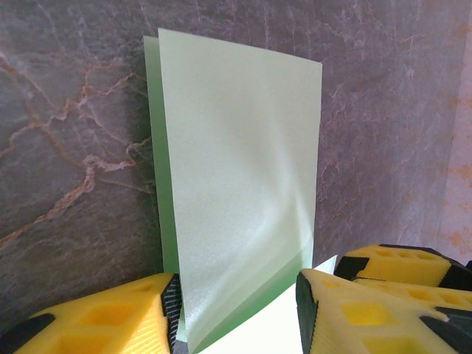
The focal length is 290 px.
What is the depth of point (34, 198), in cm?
6.8
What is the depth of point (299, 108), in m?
0.133
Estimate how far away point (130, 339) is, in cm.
6.1
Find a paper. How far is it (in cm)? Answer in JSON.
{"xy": [236, 169], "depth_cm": 10.3}
